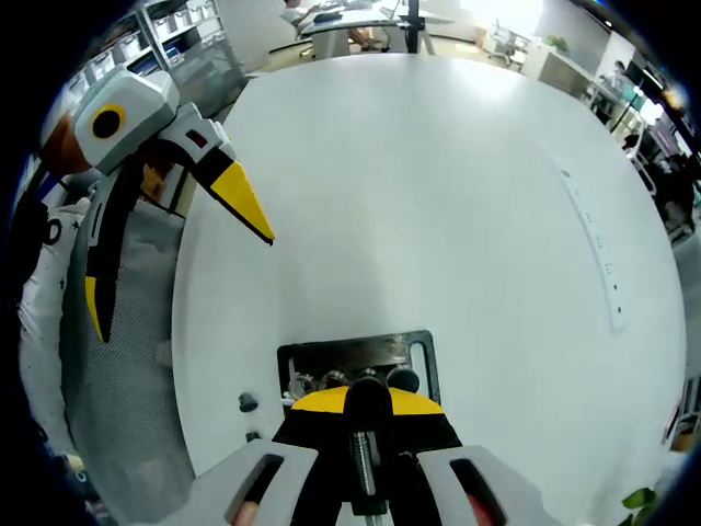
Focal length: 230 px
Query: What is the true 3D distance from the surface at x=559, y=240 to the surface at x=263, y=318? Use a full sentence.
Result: Measured in 3D, the distance from the surface at x=559, y=240 to the surface at x=263, y=318 is 0.354 meters.
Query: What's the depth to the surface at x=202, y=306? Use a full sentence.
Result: In this image, the depth of the surface at x=202, y=306 is roughly 0.221 meters.
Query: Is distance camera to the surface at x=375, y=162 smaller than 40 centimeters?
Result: Yes
